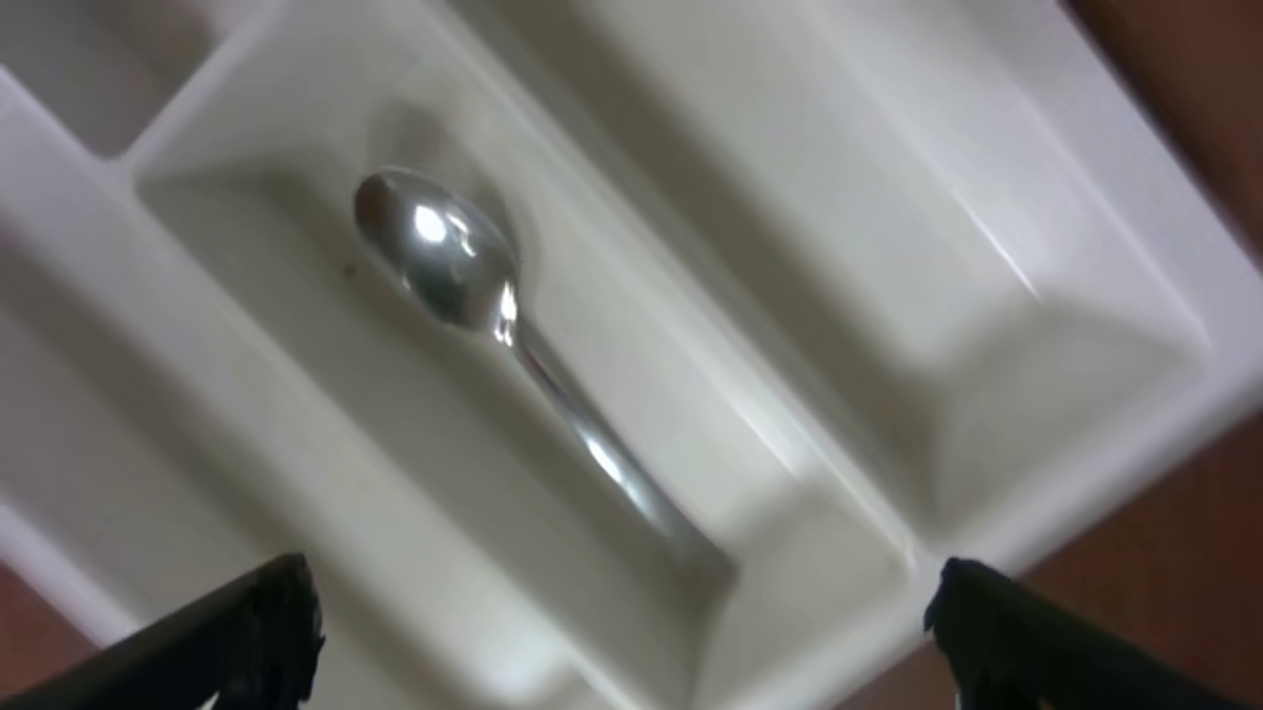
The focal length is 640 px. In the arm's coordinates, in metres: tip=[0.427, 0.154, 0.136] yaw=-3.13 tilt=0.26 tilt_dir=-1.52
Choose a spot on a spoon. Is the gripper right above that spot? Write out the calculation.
Spoon: pixel (445, 253)
Going straight down, the gripper lands at: (632, 381)
Error right in the picture ≈ -0.066 m
Error up in the picture ≈ 0.047 m
Picture right, in the arm's axes = (cos(yaw), sin(yaw)) = (cos(-3.13), sin(-3.13)) = (-1.000, -0.012)
Picture up, in the arm's axes = (-sin(yaw), cos(yaw)) = (0.012, -1.000)
Move = error right × picture right + error up × picture up = -0.066 × (-1.000, -0.012) + 0.047 × (0.012, -1.000) = (0.067, -0.046) m
Goal = tip + move = (0.427, 0.154) + (0.067, -0.046) = (0.494, 0.108) m
Distance to move = √(0.067² + (-0.046)²) = 0.081 m
Lined up (within 0.02 m)? 0.081 ≥ 0.02, so no
